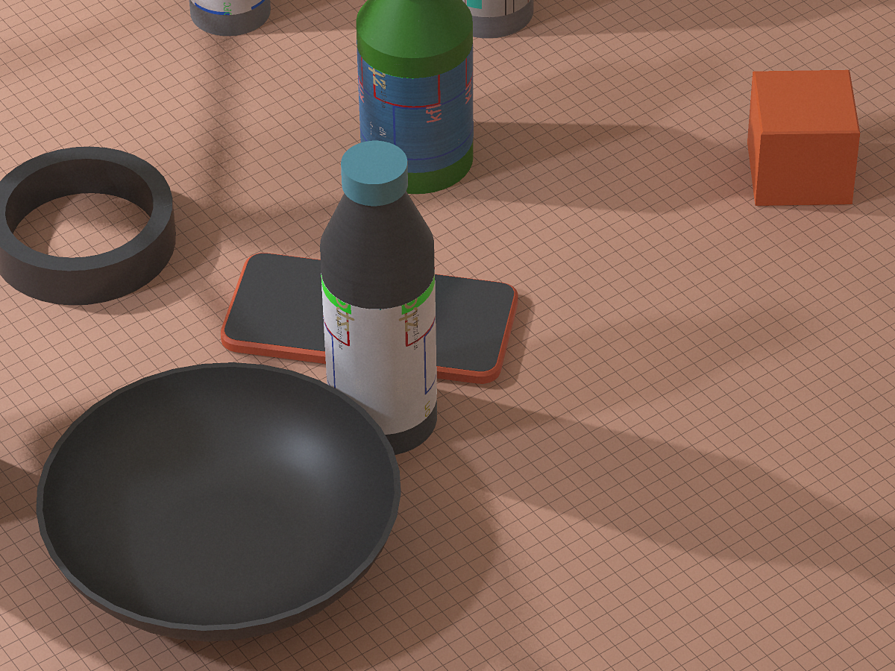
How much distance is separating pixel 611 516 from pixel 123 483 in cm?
23.1

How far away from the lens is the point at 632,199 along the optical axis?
62.58 inches

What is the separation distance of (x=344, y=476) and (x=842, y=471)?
238 mm

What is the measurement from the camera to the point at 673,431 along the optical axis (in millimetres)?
1468

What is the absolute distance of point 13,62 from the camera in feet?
5.499

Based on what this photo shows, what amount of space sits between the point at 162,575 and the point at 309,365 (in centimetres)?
15.4

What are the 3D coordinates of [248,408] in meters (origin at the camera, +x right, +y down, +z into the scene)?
(-0.095, 0.035, 1.450)

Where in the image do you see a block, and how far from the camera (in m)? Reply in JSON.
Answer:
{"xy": [802, 137], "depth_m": 1.551}

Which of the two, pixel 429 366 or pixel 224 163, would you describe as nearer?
pixel 429 366

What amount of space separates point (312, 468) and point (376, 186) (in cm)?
15.8

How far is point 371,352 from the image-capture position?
1.409 metres

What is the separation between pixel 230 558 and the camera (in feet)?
4.616

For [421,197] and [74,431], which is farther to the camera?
[421,197]

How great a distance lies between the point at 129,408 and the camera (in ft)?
4.718

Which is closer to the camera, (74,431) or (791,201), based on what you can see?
(74,431)

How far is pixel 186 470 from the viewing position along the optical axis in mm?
1444

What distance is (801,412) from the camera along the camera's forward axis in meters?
1.477

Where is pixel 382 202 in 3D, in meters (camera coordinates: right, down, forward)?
(-0.029, -0.060, 1.360)
